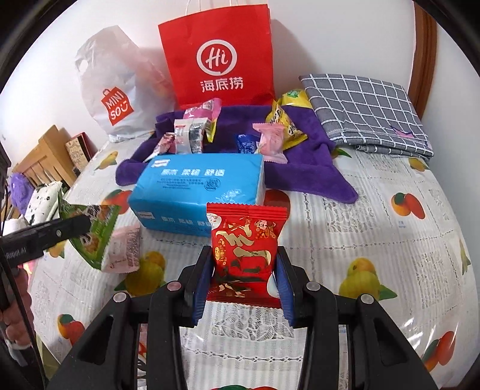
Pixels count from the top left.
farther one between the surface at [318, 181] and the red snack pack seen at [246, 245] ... The surface at [318, 181]
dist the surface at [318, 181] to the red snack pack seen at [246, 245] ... 162 millimeters
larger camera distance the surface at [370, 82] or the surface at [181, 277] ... The surface at [370, 82]
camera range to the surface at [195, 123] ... 274 millimeters
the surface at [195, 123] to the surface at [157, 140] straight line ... 106 millimeters
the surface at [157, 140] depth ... 326 millimeters
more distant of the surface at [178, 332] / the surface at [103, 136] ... The surface at [103, 136]
